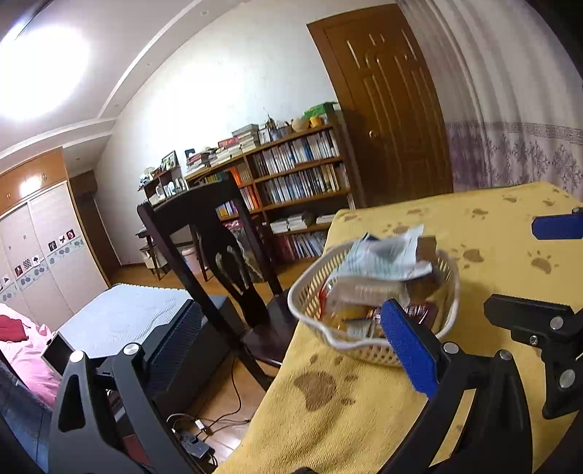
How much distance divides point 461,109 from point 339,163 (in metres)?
1.035

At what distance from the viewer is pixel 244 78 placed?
1.742 meters

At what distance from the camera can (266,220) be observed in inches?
81.11

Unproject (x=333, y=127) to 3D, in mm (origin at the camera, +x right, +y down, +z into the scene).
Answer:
(328, -820, 1488)

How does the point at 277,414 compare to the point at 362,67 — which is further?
the point at 362,67

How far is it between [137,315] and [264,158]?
1586mm

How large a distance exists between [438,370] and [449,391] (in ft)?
0.052

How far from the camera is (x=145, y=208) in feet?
1.644

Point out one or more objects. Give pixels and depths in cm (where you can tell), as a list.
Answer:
- white basket (368, 346): 15.1 cm
- bright ceiling lamp (39, 69)
- wooden floor (233, 401): 87.8 cm

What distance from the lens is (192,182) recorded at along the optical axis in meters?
2.261

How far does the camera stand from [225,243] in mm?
752

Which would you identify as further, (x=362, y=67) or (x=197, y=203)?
(x=362, y=67)

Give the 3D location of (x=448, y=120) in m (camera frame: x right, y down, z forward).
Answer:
(1.107, -0.827, 1.107)

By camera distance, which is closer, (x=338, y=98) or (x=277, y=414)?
(x=277, y=414)

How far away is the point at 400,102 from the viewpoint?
1385 millimetres

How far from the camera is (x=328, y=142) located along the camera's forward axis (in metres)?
1.603

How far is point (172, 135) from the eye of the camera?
92.33 inches

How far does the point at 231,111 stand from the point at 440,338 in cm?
236.3
